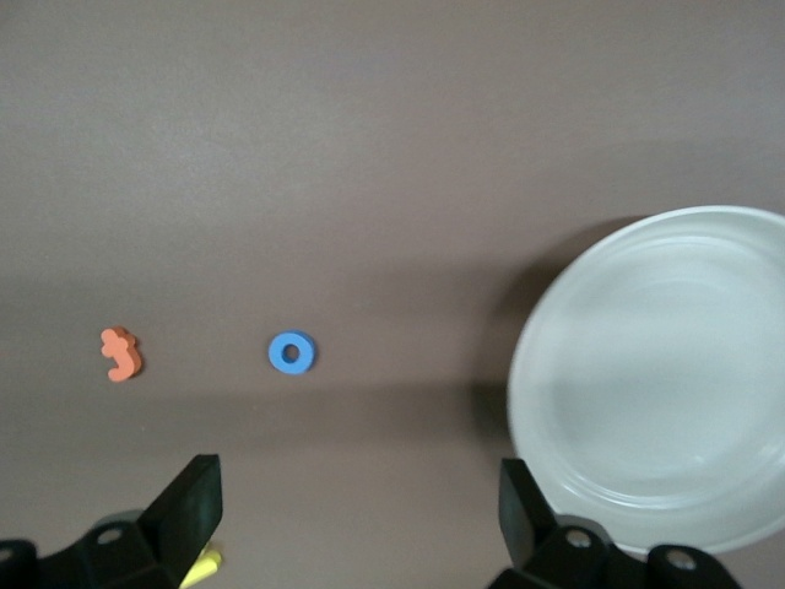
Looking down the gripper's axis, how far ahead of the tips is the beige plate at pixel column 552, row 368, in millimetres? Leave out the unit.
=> 103
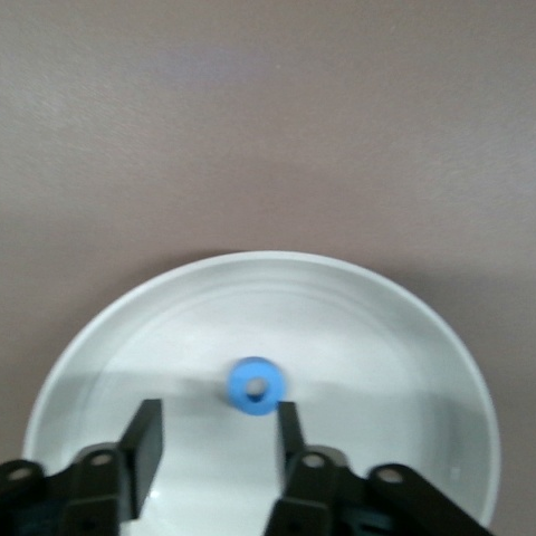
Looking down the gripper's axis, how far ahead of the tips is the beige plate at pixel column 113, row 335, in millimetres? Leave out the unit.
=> 15
